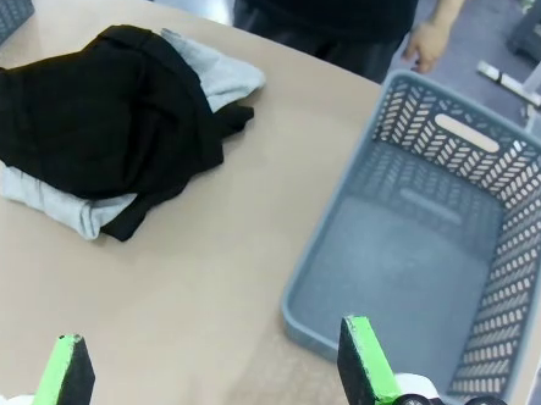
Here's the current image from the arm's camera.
Checking: how far is the black bottoms seen at column 106, row 116 from my camera right now? Reply in plain English.
It's roughly 16.1 inches from the lens.

Order the surface at column 121, row 77 and the surface at column 230, row 253 by distance to the camera: which is closest? Reply in plain English.
The surface at column 121, row 77 is closer.

Could you estimate how far the surface at column 133, row 338 is from the camera? Reply in plain English.
I'd say 17.6 inches.

